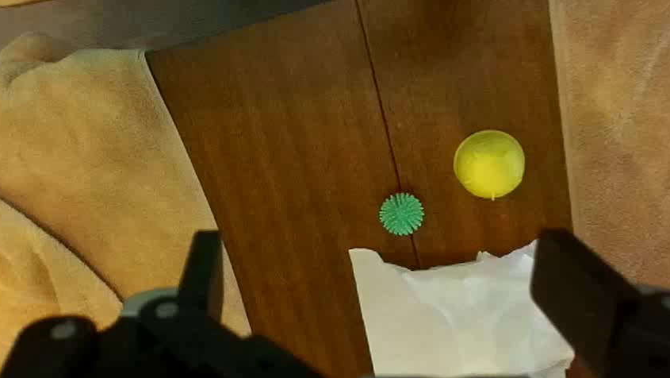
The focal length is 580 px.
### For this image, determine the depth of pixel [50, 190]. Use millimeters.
about 602 millimeters

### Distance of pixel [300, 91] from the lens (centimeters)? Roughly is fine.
about 54 centimeters

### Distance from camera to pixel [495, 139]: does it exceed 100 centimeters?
no

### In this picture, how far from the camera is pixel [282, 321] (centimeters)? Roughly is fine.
about 63 centimeters

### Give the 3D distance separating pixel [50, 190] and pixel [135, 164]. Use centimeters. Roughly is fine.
about 11 centimeters

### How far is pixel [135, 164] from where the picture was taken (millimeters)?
about 581 millimeters

